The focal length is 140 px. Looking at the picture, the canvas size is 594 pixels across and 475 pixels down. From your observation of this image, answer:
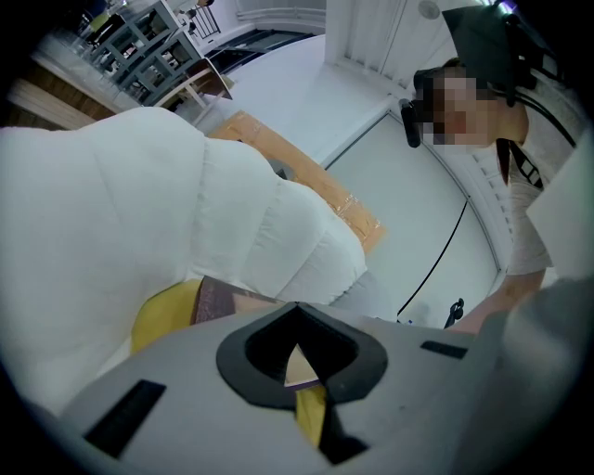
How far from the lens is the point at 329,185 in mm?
1138

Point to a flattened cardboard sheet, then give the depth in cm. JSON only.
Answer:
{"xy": [306, 176], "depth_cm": 114.9}

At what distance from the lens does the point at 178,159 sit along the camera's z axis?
0.486 ft

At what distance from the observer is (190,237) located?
19.4 cm

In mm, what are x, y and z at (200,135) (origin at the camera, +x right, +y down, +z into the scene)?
(-175, -179, 192)

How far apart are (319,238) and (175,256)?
1.136 feet

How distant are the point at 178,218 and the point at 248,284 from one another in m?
0.219

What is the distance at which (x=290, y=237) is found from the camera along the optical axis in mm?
361

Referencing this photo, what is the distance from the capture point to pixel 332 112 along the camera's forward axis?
1.231 meters

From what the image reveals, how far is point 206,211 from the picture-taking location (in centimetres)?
21.8

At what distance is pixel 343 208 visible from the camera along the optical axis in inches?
44.36

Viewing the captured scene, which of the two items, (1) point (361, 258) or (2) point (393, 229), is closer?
(1) point (361, 258)

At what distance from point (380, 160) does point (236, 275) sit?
1.803m

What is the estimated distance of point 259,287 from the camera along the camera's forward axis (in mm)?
331

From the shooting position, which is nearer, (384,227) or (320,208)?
(320,208)

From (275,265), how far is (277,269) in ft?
0.038

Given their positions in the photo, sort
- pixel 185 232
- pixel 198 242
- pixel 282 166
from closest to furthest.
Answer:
1. pixel 185 232
2. pixel 198 242
3. pixel 282 166

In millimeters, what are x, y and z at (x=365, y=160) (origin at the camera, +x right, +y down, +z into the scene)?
(776, -831, 1385)

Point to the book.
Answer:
[218,302]
